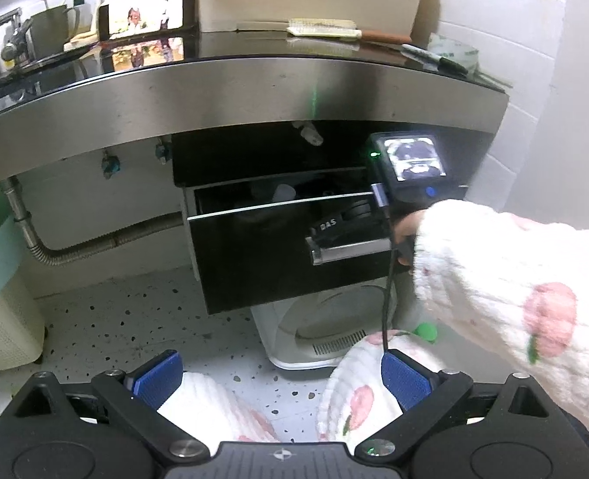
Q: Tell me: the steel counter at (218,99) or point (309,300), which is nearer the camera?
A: The steel counter at (218,99).
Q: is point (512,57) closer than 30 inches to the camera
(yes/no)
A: Yes.
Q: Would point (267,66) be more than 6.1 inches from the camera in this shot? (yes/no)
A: Yes.
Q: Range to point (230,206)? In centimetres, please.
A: Approx. 46.6 centimetres.
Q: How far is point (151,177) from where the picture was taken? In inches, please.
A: Approx. 33.7 inches.
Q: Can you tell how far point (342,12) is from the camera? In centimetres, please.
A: Approx. 45.6 centimetres.
